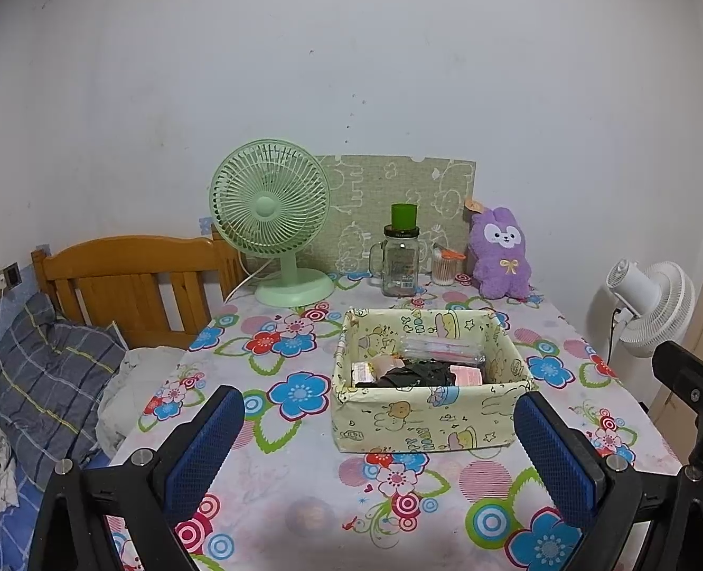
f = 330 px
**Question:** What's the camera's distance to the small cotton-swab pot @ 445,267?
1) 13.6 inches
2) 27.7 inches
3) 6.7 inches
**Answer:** 2)

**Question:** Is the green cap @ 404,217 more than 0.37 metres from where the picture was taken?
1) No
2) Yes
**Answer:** 2)

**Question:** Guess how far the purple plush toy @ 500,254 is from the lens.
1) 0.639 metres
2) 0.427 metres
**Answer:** 1)

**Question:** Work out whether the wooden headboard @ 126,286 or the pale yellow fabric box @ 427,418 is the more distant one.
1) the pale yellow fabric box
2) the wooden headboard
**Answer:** 2)

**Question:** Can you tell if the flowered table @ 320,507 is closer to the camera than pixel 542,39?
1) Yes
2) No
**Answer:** 1)

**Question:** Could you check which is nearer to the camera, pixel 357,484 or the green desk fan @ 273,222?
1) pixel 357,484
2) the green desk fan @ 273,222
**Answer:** 1)

